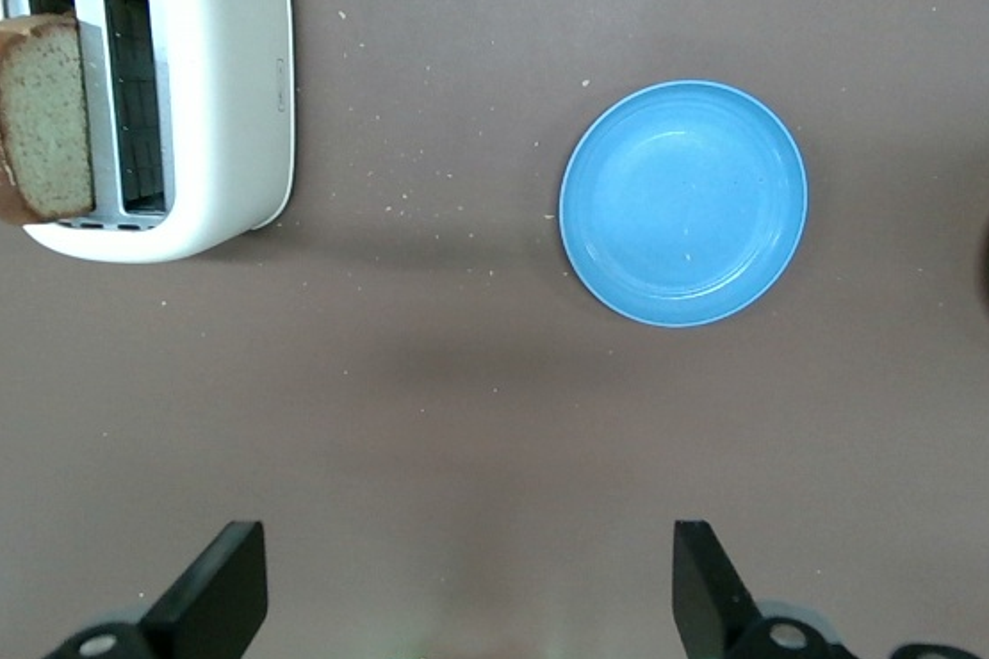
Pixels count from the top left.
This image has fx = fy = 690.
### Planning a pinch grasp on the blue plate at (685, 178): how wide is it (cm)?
Approx. 19.7 centimeters

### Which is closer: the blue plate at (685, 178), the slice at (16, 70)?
The slice

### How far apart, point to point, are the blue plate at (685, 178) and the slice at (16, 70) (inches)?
Approx. 17.4 inches

